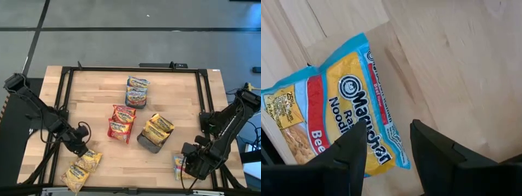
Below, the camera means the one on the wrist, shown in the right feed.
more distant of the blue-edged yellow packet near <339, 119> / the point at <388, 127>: The point at <388, 127>
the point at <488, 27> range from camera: 191 millimetres
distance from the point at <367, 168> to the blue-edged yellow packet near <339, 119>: 55 millimetres
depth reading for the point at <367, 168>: 167 millimetres
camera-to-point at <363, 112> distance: 169 millimetres
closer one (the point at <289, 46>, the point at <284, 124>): The point at <284, 124>
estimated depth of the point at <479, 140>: 218 millimetres
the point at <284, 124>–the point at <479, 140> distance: 214 millimetres
